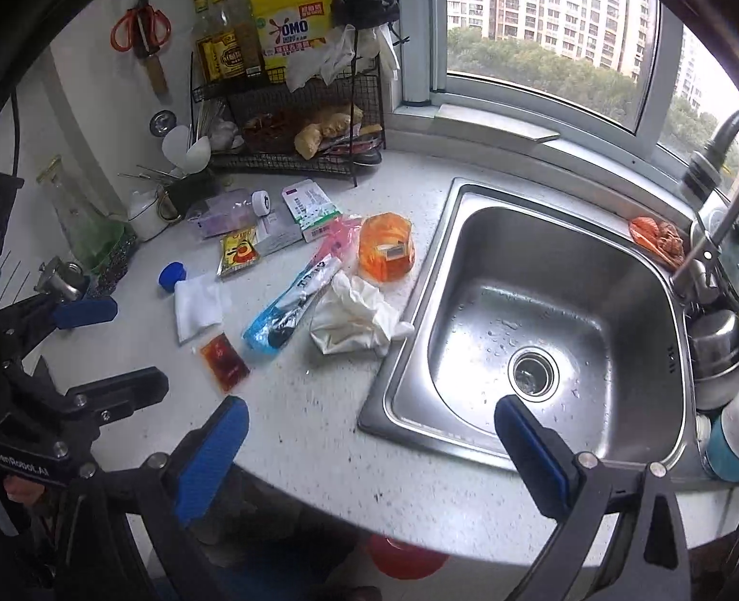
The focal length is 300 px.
[request] Camera-to-sink at column 553, row 331 range (centimeters)?
[reply] 46.7
[request] Could you work out the distance between point column 412, row 438 and the sink at column 553, row 331 (centimeters)?
[reply] 39.8
[request] Work out whether point column 412, row 438 or point column 321, row 153 is the more distant one.
[reply] point column 321, row 153
[request] depth from camera for point column 467, row 552
Answer in centimeters.
[reply] 16.2
[request] Please tell me the depth of point column 500, row 506 as seen from the camera. Answer in centimeters.
[reply] 18.1
[request] Who's closer to the camera, point column 182, row 155 or point column 445, row 456?
[reply] point column 445, row 456
